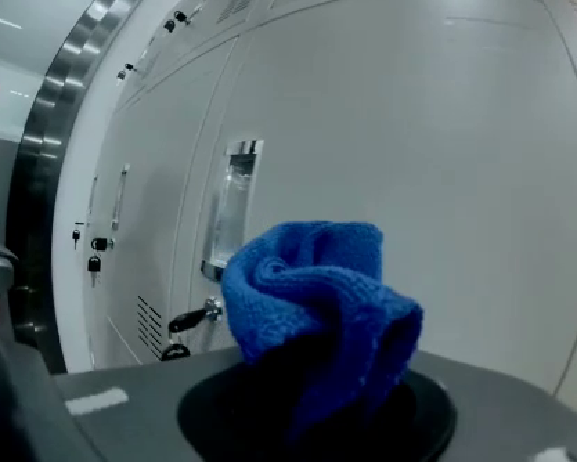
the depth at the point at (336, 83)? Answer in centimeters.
11.6 centimeters

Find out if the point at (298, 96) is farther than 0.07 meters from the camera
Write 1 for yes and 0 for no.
1

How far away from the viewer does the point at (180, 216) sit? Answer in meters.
0.191 meters

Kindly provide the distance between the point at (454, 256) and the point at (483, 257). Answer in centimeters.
1.4 centimeters

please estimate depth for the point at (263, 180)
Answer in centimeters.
13.9 centimeters

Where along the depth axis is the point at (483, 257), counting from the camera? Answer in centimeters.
6.9 centimeters

